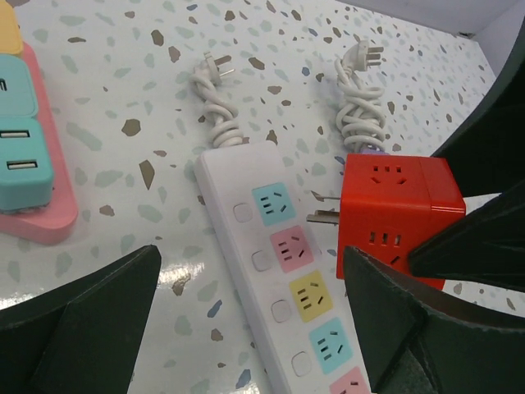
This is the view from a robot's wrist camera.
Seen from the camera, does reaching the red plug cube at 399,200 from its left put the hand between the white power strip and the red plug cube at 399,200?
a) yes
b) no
a)
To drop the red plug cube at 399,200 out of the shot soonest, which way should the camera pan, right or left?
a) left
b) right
a)
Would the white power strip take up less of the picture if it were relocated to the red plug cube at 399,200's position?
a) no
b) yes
a)
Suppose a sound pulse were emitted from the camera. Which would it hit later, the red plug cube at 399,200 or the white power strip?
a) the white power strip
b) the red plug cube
a)
